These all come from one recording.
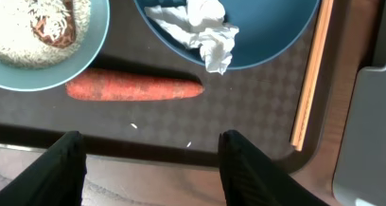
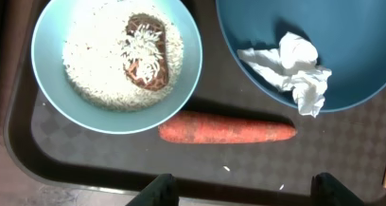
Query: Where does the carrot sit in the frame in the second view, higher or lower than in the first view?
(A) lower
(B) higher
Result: A
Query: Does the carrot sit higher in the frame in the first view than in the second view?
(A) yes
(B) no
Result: A
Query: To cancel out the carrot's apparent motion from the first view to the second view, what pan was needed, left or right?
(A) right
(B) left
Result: A
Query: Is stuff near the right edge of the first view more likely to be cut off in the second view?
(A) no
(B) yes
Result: B
